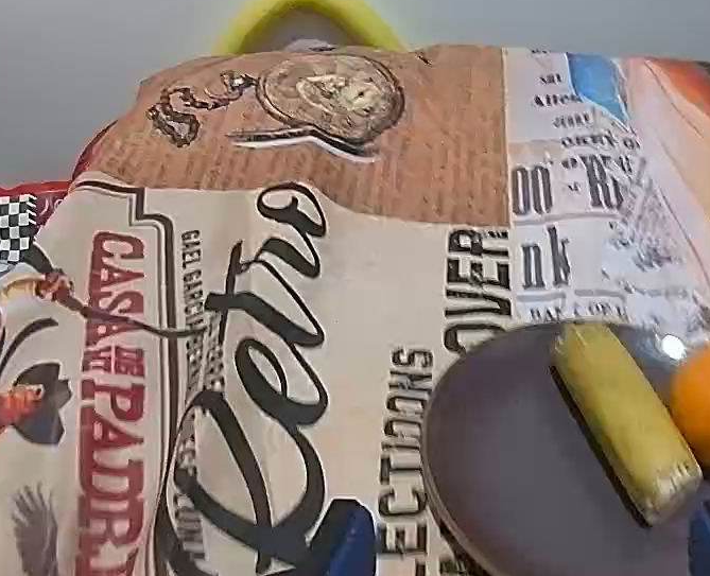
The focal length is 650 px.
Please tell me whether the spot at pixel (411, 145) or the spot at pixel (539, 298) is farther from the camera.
spot at pixel (411, 145)
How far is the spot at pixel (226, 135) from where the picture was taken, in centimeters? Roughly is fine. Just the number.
50
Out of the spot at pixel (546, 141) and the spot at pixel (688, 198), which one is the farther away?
spot at pixel (546, 141)
